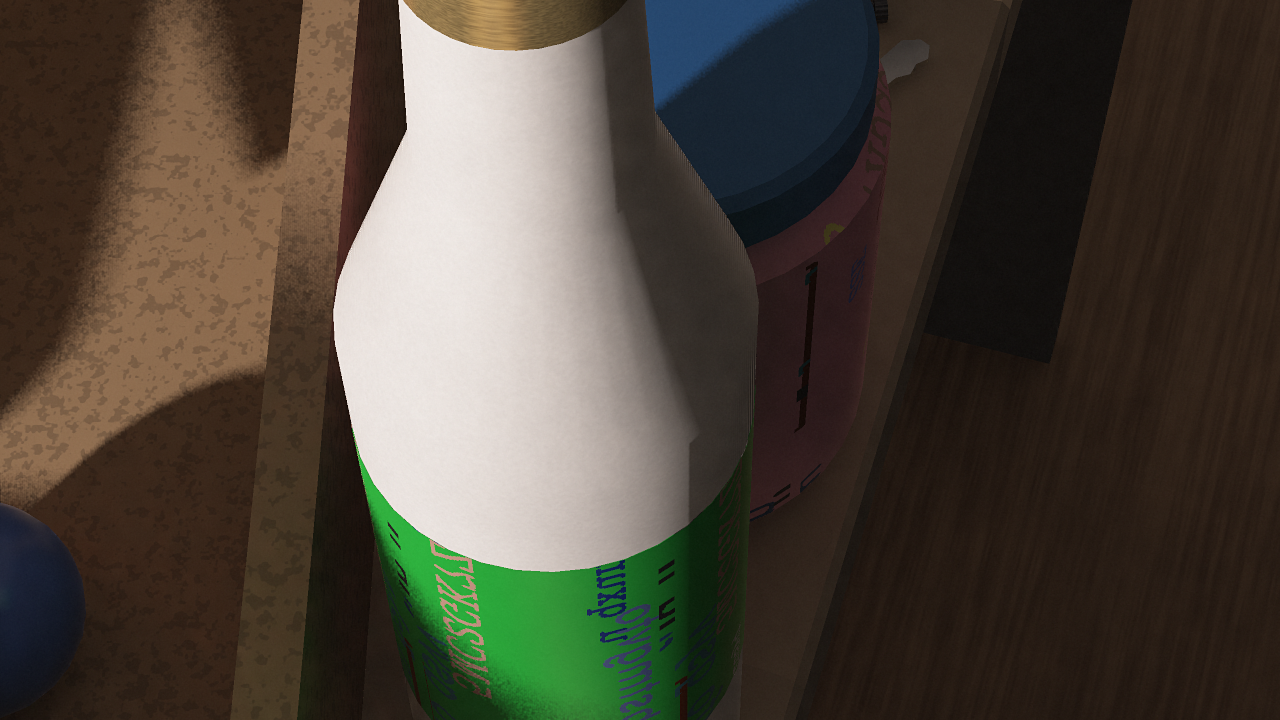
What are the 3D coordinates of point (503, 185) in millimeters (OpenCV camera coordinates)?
(-17, -21, 320)

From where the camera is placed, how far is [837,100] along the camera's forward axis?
0.427 m

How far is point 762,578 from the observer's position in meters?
0.502

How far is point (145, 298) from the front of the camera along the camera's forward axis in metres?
0.534

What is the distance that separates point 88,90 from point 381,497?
0.698 feet

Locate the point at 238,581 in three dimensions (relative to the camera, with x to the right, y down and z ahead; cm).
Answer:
(-7.6, 4.2, 50.0)

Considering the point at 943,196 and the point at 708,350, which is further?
the point at 943,196

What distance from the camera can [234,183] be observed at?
0.549 meters

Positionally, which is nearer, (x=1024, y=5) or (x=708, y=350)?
(x=708, y=350)

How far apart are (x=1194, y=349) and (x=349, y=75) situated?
111.7 centimetres

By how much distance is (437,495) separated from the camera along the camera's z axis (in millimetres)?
363

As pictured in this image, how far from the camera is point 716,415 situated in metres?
0.360

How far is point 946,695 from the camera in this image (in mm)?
1410

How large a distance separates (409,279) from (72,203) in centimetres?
22.4

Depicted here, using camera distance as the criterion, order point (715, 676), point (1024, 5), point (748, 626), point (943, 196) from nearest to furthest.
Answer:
point (715, 676), point (748, 626), point (943, 196), point (1024, 5)

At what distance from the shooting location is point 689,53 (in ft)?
1.418

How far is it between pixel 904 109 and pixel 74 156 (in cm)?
17.6

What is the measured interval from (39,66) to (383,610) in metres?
0.153

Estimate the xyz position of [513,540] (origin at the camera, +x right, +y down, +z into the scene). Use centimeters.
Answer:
(-1.8, 2.5, 36.7)

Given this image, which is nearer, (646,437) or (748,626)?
(646,437)

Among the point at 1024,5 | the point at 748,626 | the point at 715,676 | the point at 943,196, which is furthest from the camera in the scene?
the point at 1024,5

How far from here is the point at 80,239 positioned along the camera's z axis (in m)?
0.542

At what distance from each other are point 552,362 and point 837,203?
109 millimetres
